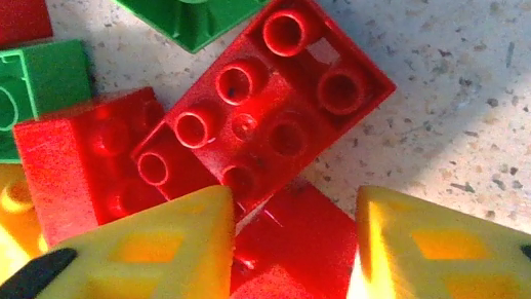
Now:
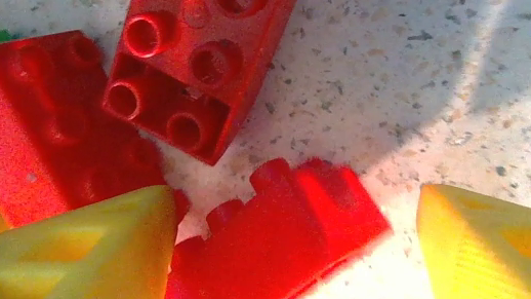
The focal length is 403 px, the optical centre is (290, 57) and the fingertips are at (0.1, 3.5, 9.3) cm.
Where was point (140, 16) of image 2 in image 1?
[194, 113]
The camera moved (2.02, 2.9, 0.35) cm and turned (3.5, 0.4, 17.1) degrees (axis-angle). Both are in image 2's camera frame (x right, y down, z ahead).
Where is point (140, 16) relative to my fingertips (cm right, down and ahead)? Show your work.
Same point in image 1: (194, 113)
Lens distortion: small
With the camera's turn undone = (194, 113) rotated by (-3.5, -0.4, -17.1) degrees = (215, 165)
Disparity in y = 165 - 16 = 149 px
Pixels from centre = 165 - 57 = 108 px
Depth = (focal length * move down - pixels from centre * move ahead) / disparity = (403 * 2.9 - 108 * 0.35) / 149 = (1168.7 - 37.8) / 149 = 1130.9 / 149 = 7.6 cm
Right of the camera = (x - centre x) * depth / focal length = (140 - 290) * 7.6 / 403 = -2.8 cm
Down from the camera = (y - centre y) * depth / focal length = (16 - 57) * 7.6 / 403 = -0.8 cm
From the fingertips = (right, down, depth) - fingertips = (-2.8, -0.8, 7.6) - (0.1, 3.5, 9.3) = (-2.9, -4.3, -1.7) cm
Between the fingers? no
